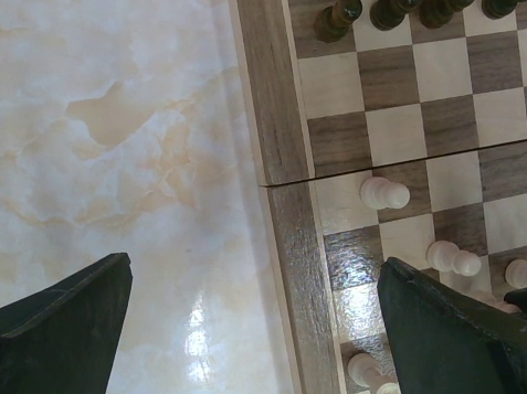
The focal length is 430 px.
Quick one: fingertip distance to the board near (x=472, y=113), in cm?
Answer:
Roughly 15.8 cm
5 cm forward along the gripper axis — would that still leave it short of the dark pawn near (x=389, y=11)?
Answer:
Yes
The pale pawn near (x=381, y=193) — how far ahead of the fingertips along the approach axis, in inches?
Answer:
Roughly 2.2 in
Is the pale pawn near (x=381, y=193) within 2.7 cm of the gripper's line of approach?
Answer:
No
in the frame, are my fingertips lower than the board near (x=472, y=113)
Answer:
Yes
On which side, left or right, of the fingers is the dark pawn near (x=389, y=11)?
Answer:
Right
